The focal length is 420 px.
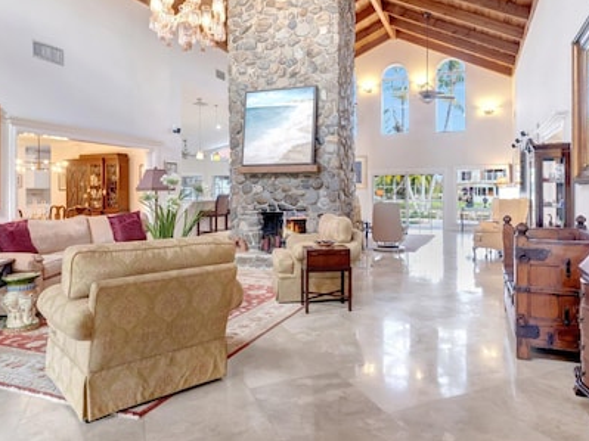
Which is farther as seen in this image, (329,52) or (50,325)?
(329,52)

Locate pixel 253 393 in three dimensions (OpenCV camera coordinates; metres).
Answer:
(-0.24, 1.02, 2.65)

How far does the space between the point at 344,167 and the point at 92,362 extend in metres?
4.93

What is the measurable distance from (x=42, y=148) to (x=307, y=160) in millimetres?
6661

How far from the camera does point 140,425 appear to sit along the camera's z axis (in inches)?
92.0

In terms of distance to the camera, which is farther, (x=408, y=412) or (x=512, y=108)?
(x=512, y=108)

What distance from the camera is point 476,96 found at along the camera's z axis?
10.9 metres

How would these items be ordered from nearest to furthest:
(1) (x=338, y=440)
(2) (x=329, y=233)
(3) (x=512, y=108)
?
(1) (x=338, y=440), (2) (x=329, y=233), (3) (x=512, y=108)

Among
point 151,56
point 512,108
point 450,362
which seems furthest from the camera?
point 512,108

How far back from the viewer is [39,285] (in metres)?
4.31

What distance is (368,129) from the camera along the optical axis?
40.4 feet

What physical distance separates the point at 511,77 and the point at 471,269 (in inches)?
267

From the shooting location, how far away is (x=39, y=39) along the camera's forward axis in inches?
237

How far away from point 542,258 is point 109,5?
25.0ft

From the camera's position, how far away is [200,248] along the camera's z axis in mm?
2614

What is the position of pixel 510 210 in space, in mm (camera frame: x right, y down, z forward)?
(3786, -195, 7205)

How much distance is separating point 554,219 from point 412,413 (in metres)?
3.06

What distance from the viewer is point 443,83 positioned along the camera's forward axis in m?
11.3

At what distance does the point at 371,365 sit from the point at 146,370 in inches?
57.8

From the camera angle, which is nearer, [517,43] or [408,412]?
[408,412]

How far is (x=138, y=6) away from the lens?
7719mm

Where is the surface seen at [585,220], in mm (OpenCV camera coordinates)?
(2398, -6, 3364)

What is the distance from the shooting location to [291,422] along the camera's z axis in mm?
2317
